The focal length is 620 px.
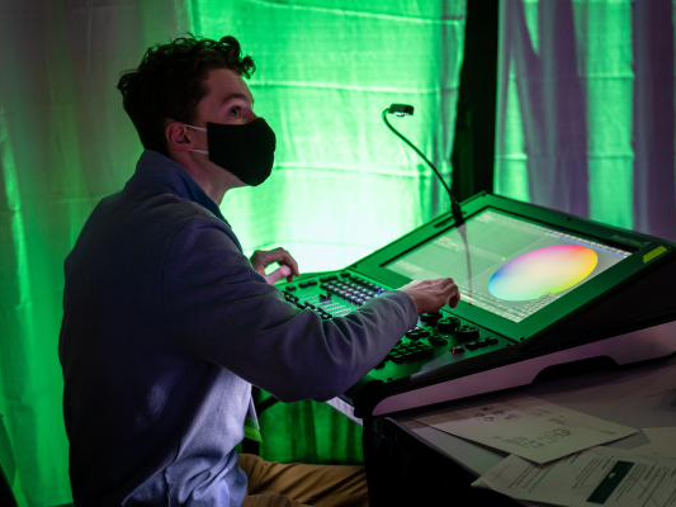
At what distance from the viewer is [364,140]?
1.94m

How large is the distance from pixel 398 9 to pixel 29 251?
1.28 m

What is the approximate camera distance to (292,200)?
196 centimetres

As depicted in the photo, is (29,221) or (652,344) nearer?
(652,344)

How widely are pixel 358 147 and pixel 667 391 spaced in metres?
1.15

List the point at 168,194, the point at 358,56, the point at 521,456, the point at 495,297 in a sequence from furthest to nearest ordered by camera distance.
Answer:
the point at 358,56
the point at 495,297
the point at 168,194
the point at 521,456

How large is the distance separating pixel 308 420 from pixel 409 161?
36.0 inches

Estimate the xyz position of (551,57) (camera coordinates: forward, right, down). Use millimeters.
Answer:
(1880, 648, -596)

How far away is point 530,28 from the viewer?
6.11 feet

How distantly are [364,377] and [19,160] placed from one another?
1186mm

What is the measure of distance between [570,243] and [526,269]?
107 millimetres

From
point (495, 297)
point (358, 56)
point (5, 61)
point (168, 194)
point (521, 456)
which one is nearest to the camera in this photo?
point (521, 456)

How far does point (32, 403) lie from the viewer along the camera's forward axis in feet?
5.78

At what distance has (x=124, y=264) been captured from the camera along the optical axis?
946mm

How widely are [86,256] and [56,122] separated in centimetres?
82

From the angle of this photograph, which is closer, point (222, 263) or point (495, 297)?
point (222, 263)

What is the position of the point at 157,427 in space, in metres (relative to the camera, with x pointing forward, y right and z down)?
(0.98, -0.29, 0.28)

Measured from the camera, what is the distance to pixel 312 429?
6.78ft

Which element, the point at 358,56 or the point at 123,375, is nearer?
the point at 123,375

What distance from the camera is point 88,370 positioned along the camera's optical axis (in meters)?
0.98

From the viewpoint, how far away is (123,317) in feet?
3.09

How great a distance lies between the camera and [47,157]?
1676 mm

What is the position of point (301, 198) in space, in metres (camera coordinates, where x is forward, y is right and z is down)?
(1.96, -0.12, -0.18)
